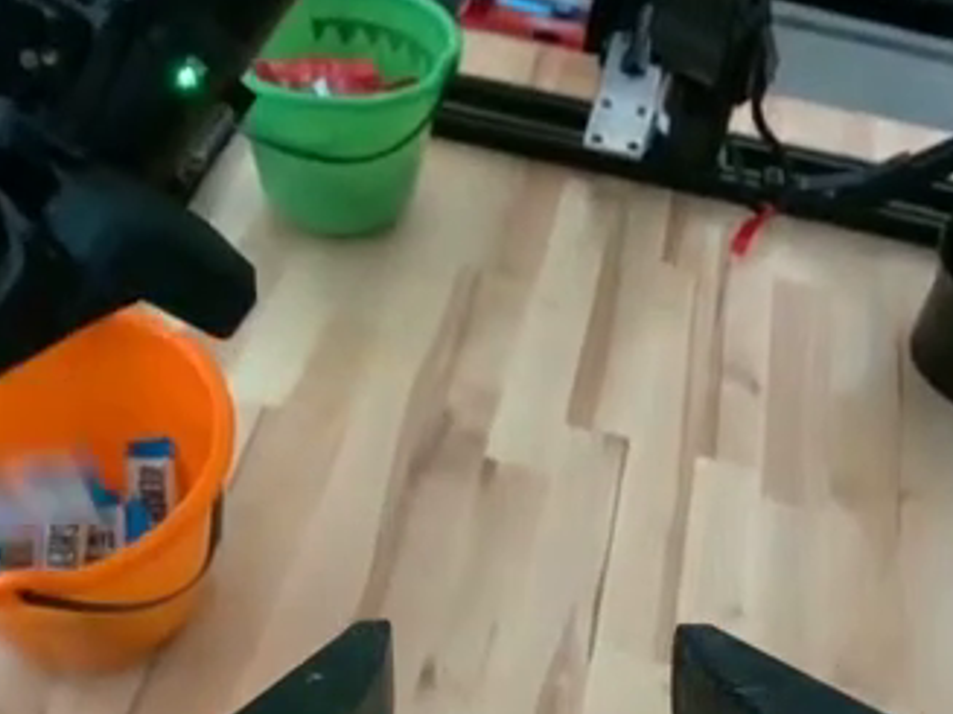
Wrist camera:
* **the orange bucket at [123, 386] approach depth from fingertips:** 386 mm
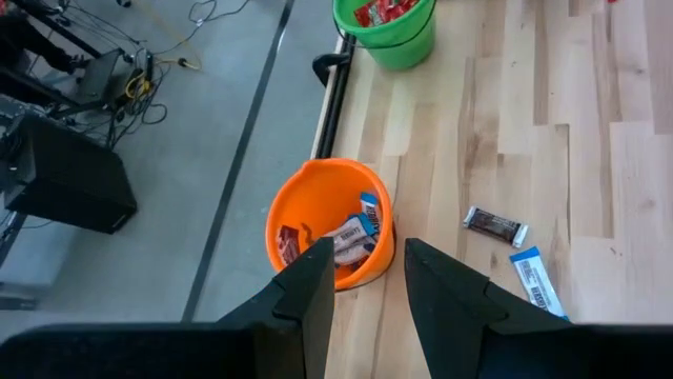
* **the orange bucket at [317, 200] approach depth from fingertips:** 368 mm
